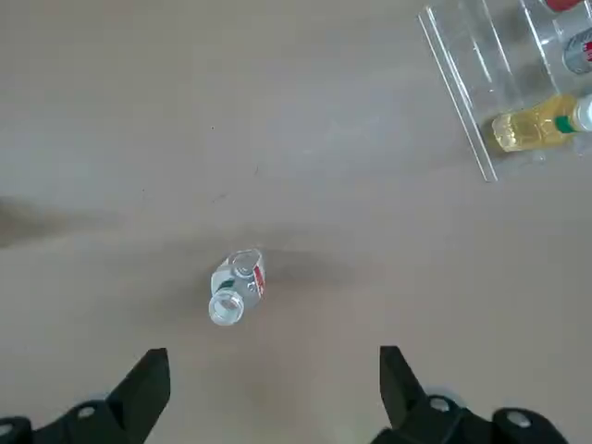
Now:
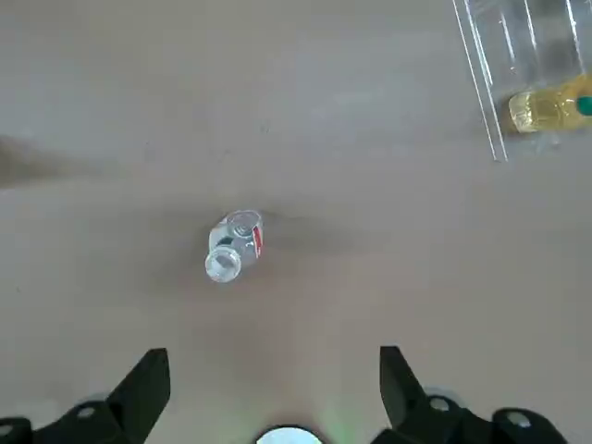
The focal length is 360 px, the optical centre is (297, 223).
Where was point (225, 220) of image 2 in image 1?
[226, 261]
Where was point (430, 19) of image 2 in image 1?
[407, 53]
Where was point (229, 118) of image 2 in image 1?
[223, 161]
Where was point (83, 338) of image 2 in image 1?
[90, 391]
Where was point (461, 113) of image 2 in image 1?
[446, 138]
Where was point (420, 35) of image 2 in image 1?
[399, 68]
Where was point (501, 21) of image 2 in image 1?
[475, 48]
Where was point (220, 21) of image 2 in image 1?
[208, 71]
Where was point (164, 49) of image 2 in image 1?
[155, 101]
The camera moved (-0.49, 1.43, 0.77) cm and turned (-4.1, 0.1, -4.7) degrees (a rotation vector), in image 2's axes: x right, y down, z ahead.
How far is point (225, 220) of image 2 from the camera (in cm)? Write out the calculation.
Match in image 1: (226, 261)
Lens distortion: small
Corrected for the turn = (226, 261) rotated by (4.1, -0.1, 4.7) degrees = (224, 229)
Disparity in y = 229 - 220 = 9 px, too small to triangulate
Depth ~ 59.5 cm
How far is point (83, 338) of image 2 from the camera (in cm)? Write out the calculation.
Match in image 1: (90, 391)
Lens distortion: small
Corrected for the turn = (90, 391) rotated by (4.1, -0.1, 4.7) degrees = (83, 344)
Disparity in y = 344 - 338 = 6 px, too small to triangulate
Depth ~ 65.3 cm
